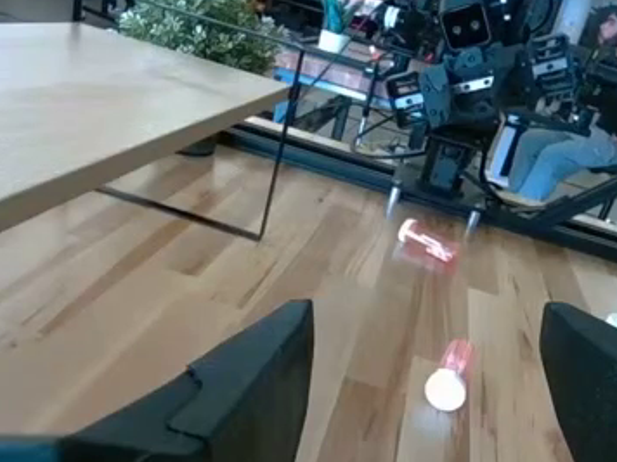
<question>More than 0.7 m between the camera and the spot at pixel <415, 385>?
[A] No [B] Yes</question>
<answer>[A]</answer>
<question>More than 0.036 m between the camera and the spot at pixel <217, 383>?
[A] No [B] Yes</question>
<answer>[B]</answer>
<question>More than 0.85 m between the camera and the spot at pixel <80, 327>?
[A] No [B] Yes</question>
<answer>[A]</answer>
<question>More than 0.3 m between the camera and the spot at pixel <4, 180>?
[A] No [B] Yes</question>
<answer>[A]</answer>
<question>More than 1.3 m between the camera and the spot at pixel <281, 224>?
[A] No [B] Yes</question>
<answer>[A]</answer>
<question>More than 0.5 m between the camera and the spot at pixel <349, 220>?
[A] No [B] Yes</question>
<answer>[B]</answer>
